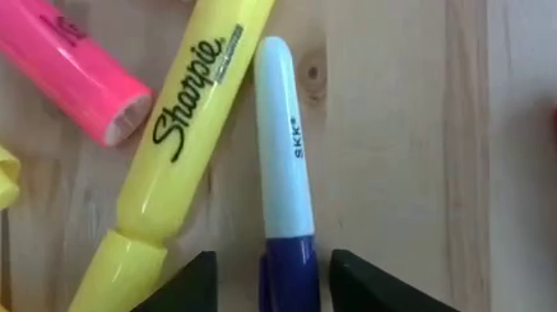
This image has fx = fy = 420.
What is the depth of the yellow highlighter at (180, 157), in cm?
9.2
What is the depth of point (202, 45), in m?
0.091
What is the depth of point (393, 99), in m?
0.106
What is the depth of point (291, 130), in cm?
9.8
